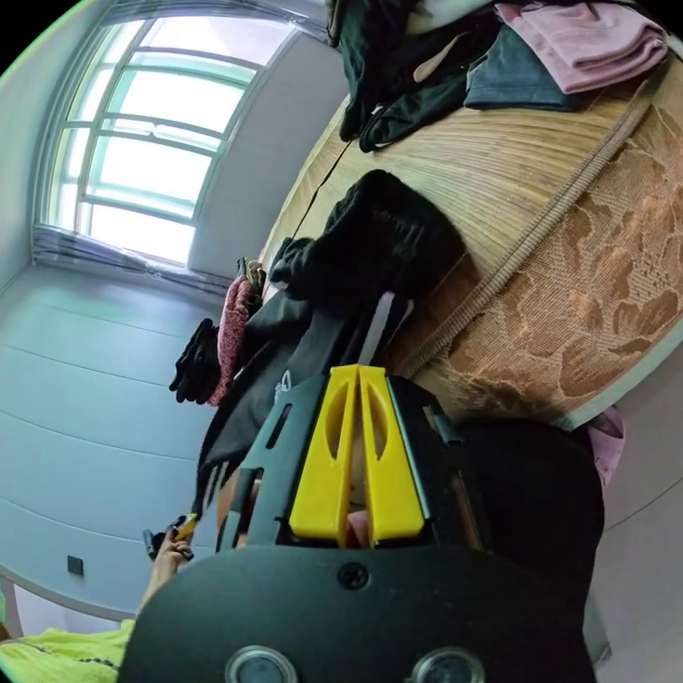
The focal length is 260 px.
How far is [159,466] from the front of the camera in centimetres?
176.3

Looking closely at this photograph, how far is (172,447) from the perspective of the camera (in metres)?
1.932

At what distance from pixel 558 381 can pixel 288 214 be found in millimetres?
1705

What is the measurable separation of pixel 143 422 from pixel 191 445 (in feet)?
1.724

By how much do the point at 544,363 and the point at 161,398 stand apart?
2.847 m

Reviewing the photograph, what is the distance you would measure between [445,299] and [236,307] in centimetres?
121.0

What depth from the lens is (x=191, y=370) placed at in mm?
1368

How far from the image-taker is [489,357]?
213 millimetres

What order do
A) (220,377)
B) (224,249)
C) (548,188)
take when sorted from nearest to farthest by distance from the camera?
1. (548,188)
2. (220,377)
3. (224,249)

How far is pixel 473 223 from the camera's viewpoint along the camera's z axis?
0.238m

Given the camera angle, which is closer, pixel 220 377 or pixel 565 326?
pixel 565 326

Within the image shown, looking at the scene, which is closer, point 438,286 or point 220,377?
point 438,286

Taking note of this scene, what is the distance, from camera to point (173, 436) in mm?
2002

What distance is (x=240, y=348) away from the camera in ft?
4.454

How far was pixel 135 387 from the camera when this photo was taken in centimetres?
210.5

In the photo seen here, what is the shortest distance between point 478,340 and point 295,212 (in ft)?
4.434

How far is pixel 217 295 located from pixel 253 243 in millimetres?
878

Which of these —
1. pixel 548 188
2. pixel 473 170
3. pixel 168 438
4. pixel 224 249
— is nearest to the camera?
pixel 548 188

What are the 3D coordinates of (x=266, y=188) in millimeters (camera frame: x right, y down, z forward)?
(-809, -1645, 2508)

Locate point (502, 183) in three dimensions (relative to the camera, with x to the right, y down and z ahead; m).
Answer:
(0.158, -0.169, 0.212)

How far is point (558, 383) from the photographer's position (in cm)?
19.9

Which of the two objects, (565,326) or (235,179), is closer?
(565,326)

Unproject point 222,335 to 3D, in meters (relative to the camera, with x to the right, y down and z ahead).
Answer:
(-0.631, -0.044, 1.315)
